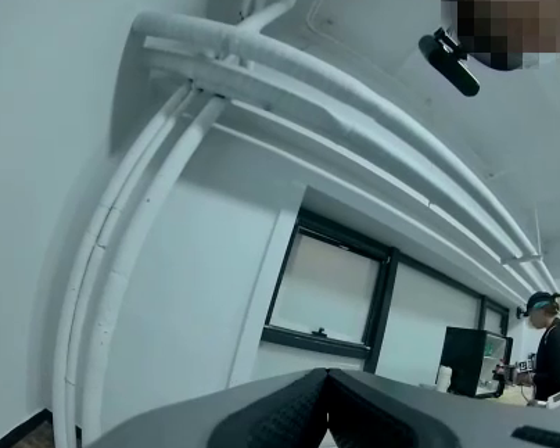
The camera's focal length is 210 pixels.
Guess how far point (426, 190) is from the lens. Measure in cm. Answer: 112.2 cm
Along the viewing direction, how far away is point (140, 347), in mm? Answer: 823 mm
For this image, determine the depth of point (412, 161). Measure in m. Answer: 1.064 m
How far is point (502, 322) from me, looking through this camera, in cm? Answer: 176.4 cm
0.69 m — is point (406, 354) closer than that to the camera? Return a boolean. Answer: False
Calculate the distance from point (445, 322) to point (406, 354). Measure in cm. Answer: 65.6 cm
